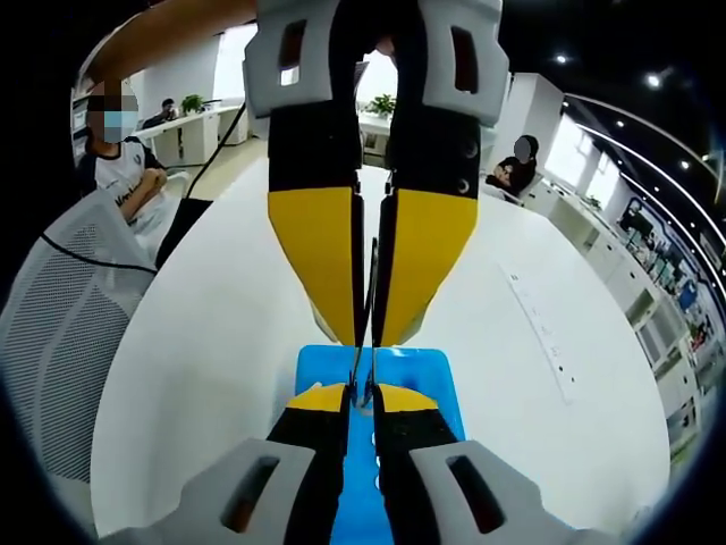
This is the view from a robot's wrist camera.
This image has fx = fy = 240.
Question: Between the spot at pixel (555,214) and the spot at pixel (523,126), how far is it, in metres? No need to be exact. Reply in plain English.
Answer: It's about 1.86 metres.

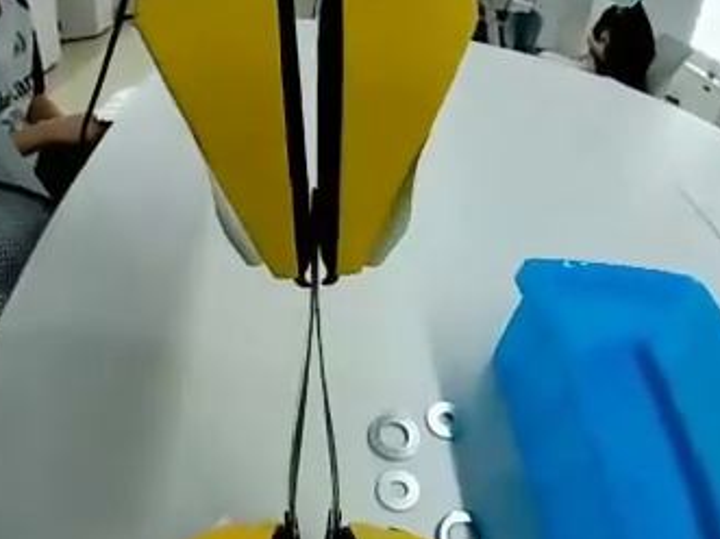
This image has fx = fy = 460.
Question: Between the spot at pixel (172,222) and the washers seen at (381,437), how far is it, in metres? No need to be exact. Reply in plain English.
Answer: It's about 0.17 metres.

